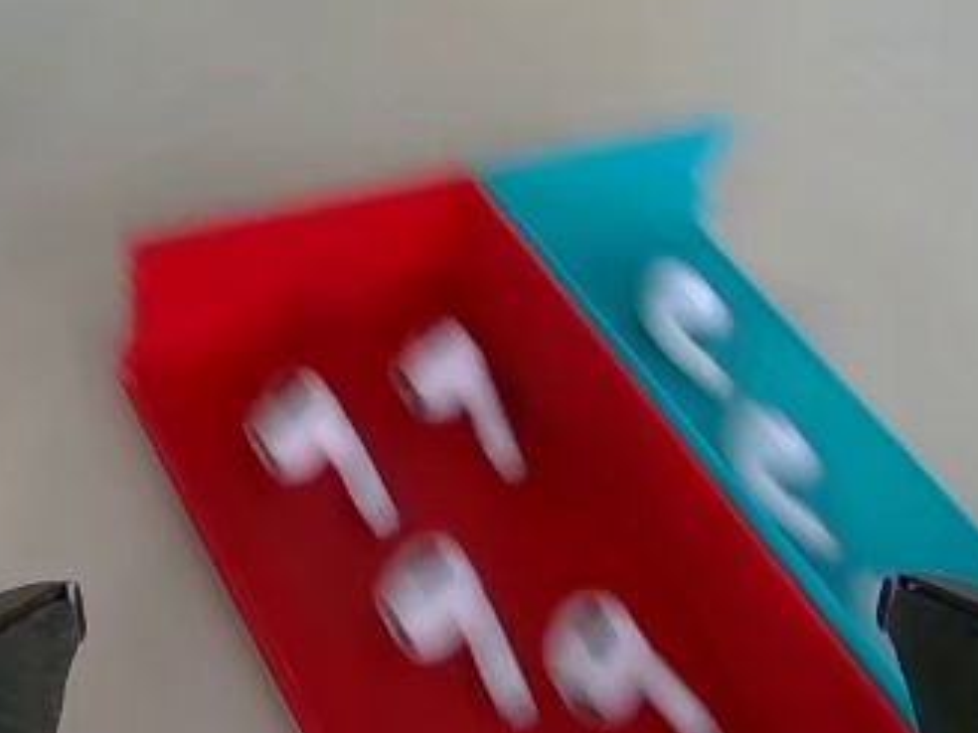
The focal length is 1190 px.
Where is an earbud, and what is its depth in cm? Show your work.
Location: (430, 594)
Edge pixels: (414, 660), (497, 619)
Size in the image = √((497 − 414)² + (660 − 619)²) = 93 px
True size ≈ 1.7 cm
Distance from the camera = focal length × true size / size in the image = 1190 × 1.7 / 93 = 21.8 cm
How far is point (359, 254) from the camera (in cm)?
25.1
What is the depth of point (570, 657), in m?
0.224
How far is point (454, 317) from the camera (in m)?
0.271
